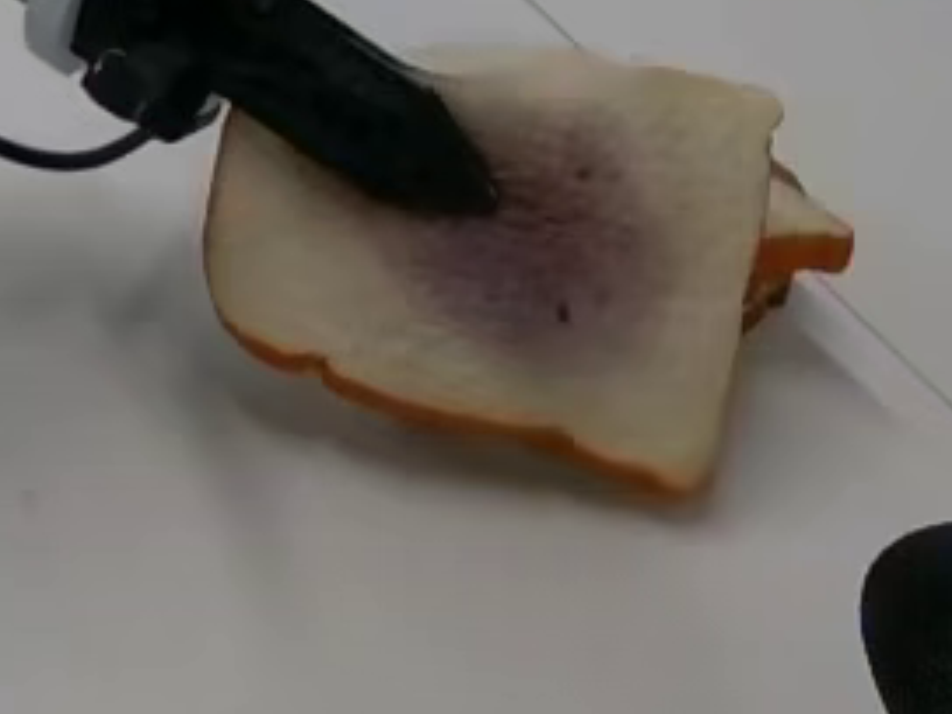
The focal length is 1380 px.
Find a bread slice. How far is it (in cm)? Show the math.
Pixel: (568, 323)
Endpoints: (211, 191), (743, 297)
Span in pixels = √((743 - 211)² + (297 - 191)²) = 542 px
Actual span ≈ 13.8 cm
Distance from the camera = focal length × actual span / span in pixels = 1380 × 13.8 / 542 = 35.1 cm
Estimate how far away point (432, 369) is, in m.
0.34
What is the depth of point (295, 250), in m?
0.35
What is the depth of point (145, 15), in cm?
33.1
